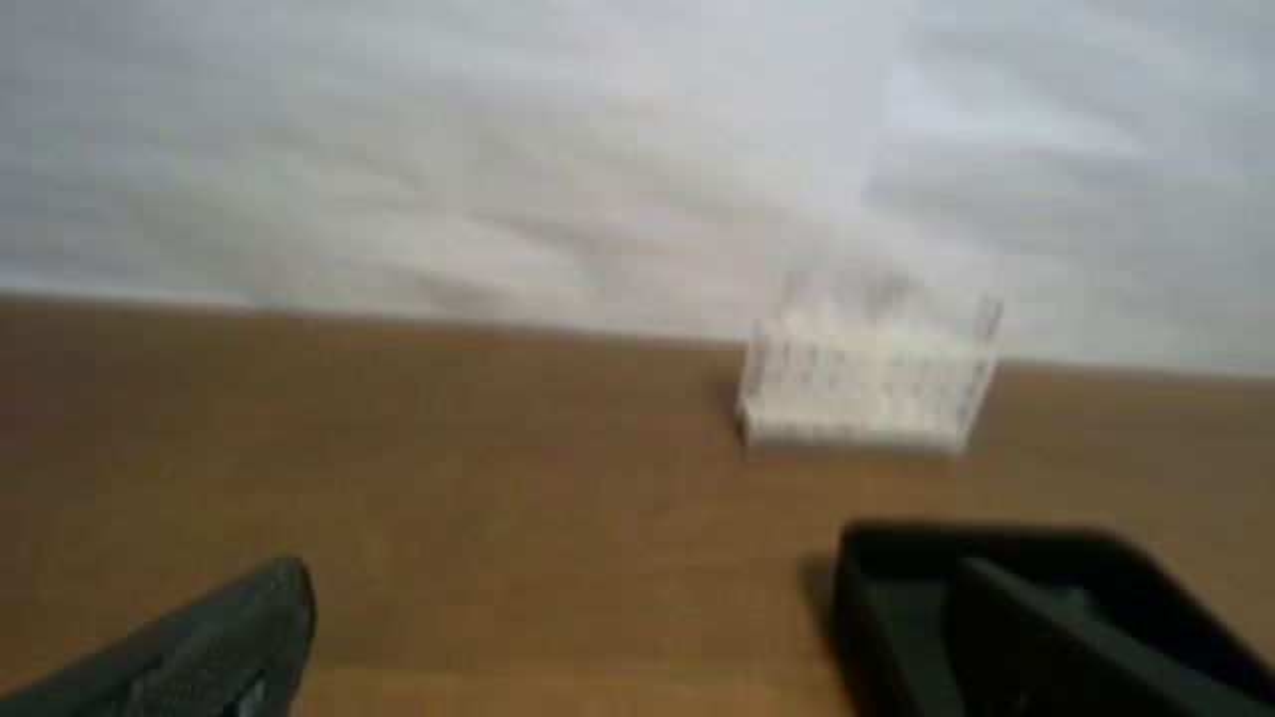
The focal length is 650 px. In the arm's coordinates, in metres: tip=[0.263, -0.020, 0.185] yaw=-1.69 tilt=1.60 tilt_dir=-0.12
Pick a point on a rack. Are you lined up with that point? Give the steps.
Rack: at (869, 369)
Spot straight below the gripper: below the picture
Offset right in the picture ≈ 0.186 m
Offset up in the picture ≈ 0.362 m
Picture right, in the arm's axes = (cos(yaw), sin(yaw)) = (cos(-1.69), sin(-1.69)) = (-0.119, -0.993)
Picture up, in the arm's axes = (-sin(yaw), cos(yaw)) = (0.993, -0.119)
Move = offset right × picture right + offset up × picture up = 0.186 × (-0.119, -0.993) + 0.362 × (0.993, -0.119) = (0.337, -0.228) m
Goal = tip + move = (0.263, -0.020) + (0.337, -0.228) = (0.600, -0.248) m
Distance to move = √(0.337² + (-0.228)²) = 0.407 m
Lined up (within 0.02 m)? 0.407 ≥ 0.02, so no
